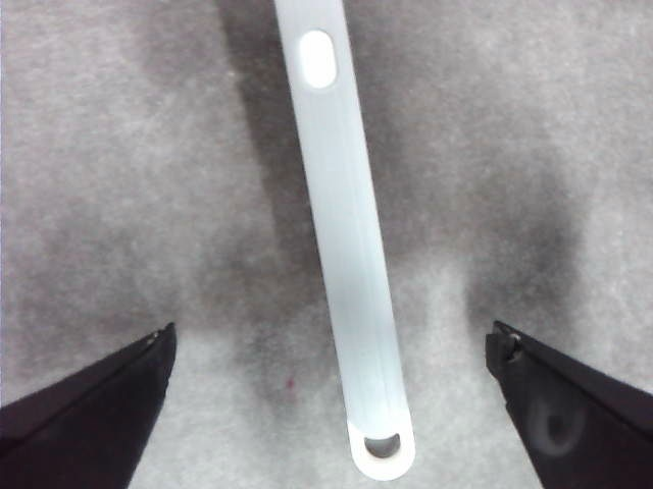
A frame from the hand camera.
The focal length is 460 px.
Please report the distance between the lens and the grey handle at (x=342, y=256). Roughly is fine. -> 0.12 metres
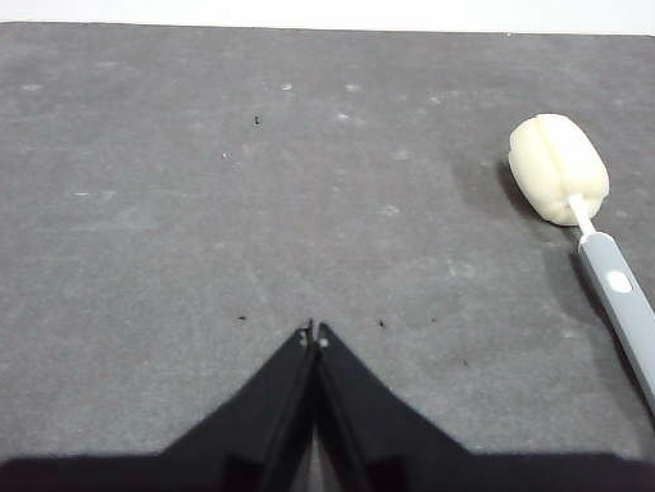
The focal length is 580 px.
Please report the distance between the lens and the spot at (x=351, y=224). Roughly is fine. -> 0.37 metres
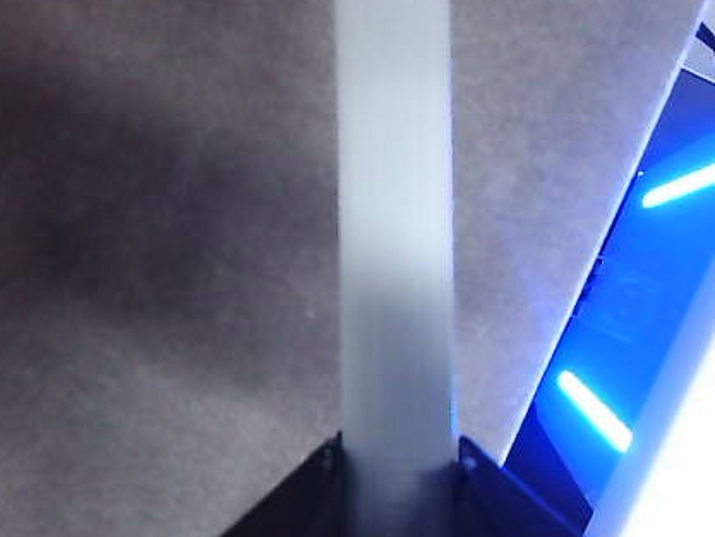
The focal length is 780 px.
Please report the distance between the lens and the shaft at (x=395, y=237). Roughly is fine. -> 0.11 metres
